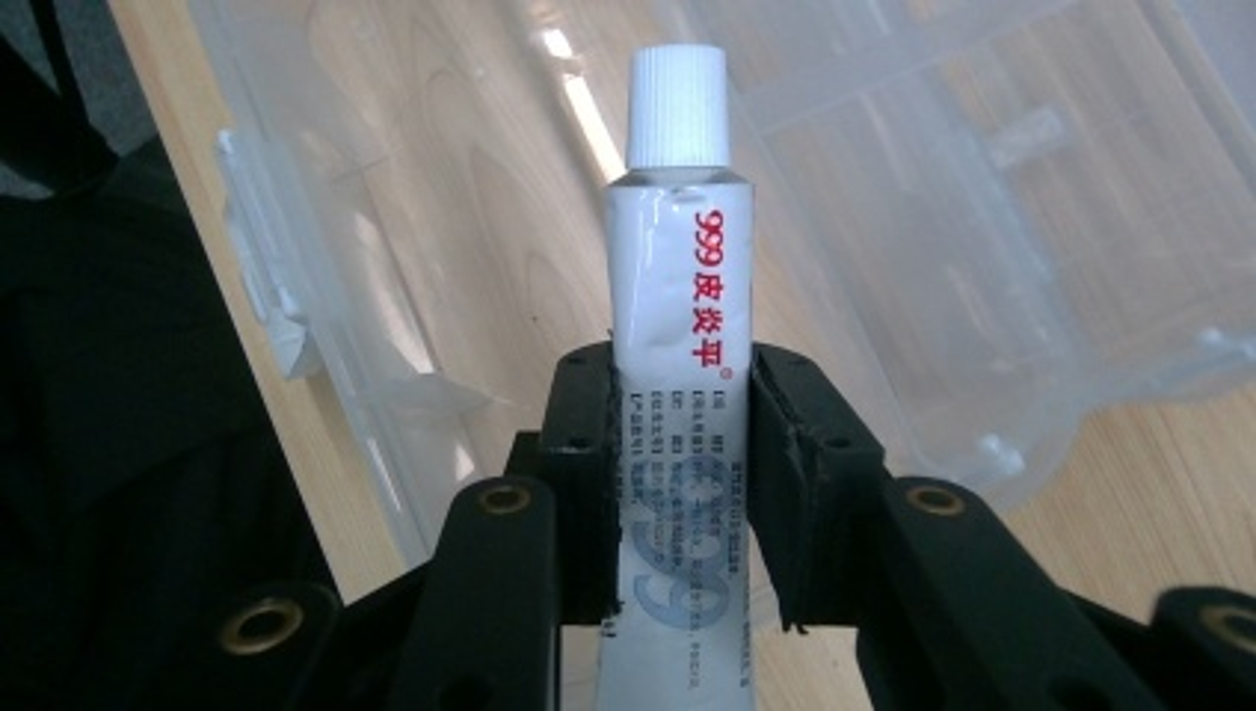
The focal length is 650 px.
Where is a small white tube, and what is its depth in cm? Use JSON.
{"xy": [676, 202], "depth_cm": 9.1}
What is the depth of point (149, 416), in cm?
27.1
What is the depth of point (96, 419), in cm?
26.5
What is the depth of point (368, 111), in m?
0.292
